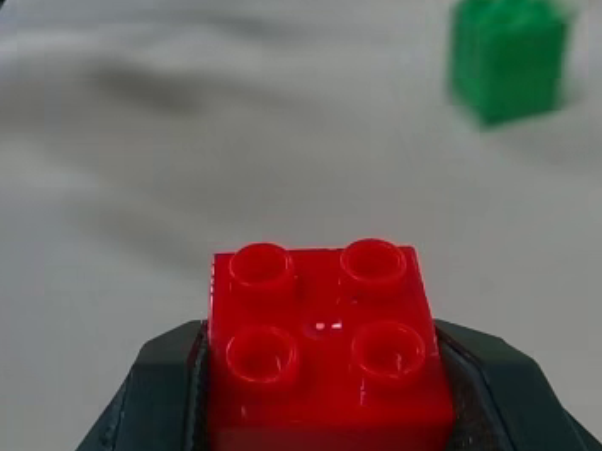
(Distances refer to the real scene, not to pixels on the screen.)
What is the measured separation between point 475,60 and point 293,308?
0.552 ft

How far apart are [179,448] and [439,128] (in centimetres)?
20.0

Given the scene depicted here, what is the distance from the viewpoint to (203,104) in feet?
0.901

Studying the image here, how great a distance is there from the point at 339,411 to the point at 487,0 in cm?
19.3

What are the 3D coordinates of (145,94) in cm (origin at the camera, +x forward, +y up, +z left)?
(28.6, 5.5, 6.6)

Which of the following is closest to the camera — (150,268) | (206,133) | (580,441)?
(580,441)

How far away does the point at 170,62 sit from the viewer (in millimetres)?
307

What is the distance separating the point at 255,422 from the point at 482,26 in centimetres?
18.1

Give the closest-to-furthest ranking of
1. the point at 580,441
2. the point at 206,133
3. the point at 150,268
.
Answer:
the point at 580,441 < the point at 150,268 < the point at 206,133

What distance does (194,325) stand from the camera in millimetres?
89

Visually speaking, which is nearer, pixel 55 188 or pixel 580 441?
pixel 580 441

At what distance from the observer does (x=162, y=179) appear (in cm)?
23.6

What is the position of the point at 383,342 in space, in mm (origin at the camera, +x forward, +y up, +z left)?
(84, -15, -10)

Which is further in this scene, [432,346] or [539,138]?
[539,138]

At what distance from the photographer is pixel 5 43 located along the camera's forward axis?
1.133 ft

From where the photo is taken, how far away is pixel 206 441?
7.7 centimetres

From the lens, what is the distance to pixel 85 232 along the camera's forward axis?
21.7cm

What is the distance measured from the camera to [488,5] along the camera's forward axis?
23.4 cm

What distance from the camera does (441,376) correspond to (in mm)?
83

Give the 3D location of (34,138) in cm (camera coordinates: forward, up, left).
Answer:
(26.7, 3.5, 10.6)

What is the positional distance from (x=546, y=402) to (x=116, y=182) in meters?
0.192

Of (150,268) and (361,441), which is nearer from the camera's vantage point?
(361,441)

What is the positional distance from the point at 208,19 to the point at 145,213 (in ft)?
0.498
